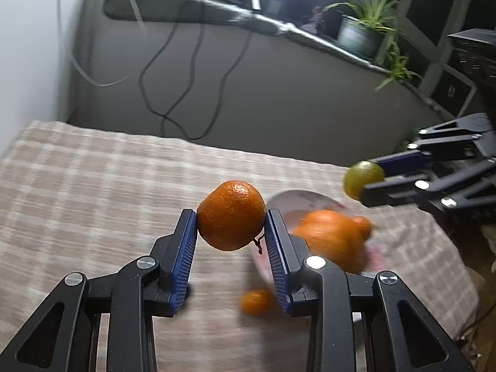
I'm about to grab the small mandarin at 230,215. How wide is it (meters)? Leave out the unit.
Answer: 0.033
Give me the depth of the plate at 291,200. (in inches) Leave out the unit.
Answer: 11.6
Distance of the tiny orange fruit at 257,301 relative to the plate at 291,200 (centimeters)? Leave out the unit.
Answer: 14.0
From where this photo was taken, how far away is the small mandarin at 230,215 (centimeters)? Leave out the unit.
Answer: 11.1
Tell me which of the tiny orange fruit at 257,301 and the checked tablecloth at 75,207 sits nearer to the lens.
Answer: tiny orange fruit
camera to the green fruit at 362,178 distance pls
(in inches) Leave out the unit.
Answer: 6.5
